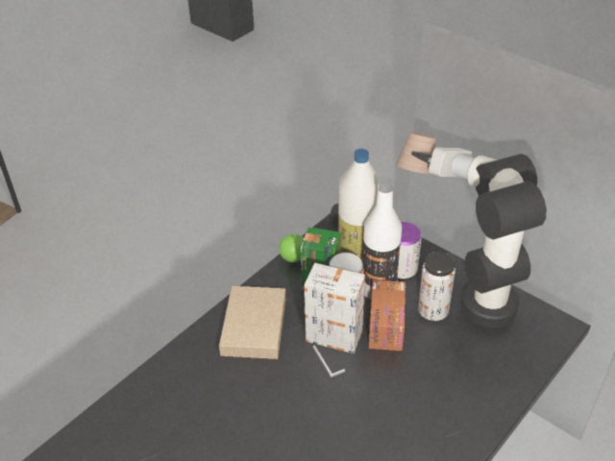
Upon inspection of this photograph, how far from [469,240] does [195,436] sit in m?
1.035

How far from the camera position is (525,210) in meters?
1.444

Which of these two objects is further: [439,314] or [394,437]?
[439,314]

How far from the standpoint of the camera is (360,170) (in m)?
1.578

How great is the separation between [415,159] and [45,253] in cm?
172.0

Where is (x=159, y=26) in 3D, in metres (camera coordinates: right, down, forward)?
(-0.796, -1.095, 4.223)

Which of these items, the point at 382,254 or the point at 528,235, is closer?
the point at 382,254

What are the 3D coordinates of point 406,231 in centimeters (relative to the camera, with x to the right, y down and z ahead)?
(21.4, 0.3, 169.4)

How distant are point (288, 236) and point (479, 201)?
463mm

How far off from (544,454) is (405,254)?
972 mm

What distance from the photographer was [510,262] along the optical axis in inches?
60.59

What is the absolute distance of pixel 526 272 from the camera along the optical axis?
1.565 metres

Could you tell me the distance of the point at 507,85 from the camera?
1.816m

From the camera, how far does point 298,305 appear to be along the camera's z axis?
1.689m

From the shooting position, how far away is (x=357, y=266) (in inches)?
61.84

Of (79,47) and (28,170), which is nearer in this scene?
(28,170)

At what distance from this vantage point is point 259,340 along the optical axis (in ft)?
5.178
